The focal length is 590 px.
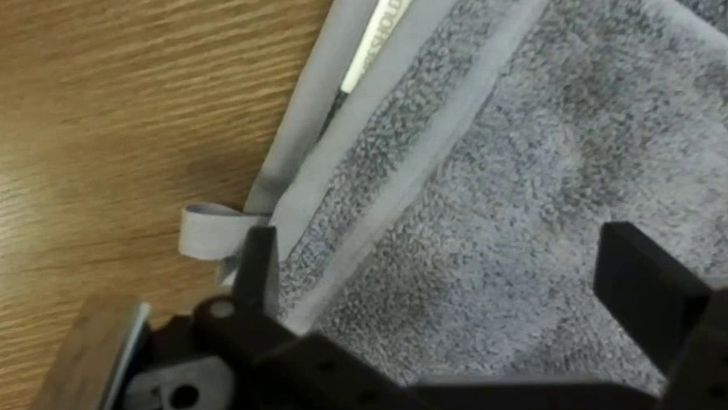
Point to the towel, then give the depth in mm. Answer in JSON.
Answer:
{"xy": [510, 157], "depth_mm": 211}

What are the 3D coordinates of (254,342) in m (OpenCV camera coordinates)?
(-0.019, 0.024, 0.103)

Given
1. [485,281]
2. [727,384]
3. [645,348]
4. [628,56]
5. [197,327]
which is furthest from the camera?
[485,281]

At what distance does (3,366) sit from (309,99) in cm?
18.8

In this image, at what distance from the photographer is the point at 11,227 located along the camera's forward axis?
241 mm

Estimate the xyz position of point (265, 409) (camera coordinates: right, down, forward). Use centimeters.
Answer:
(-1.6, 3.2, 9.5)

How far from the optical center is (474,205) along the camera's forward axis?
217 millimetres

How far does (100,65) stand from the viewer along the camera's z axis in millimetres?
218

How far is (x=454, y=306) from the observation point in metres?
0.232

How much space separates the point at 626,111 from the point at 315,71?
0.355 feet

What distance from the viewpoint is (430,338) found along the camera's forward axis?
0.237 meters

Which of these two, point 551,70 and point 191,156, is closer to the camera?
point 551,70

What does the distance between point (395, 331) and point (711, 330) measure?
142mm

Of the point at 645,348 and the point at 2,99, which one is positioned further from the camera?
the point at 2,99

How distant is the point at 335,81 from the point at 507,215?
3.10 inches

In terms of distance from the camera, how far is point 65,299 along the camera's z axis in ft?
0.823

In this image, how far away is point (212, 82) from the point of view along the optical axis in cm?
21.9

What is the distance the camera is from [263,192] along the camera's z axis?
0.226 metres
